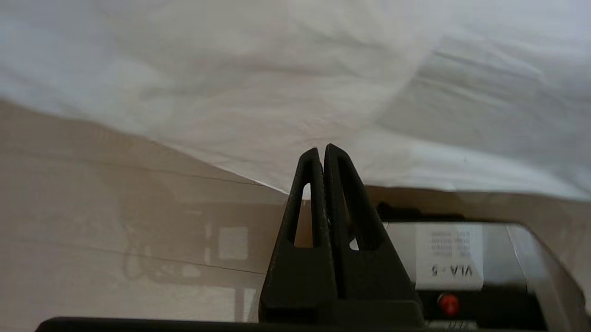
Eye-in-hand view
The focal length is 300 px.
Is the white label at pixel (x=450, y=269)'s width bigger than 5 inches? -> Nope.
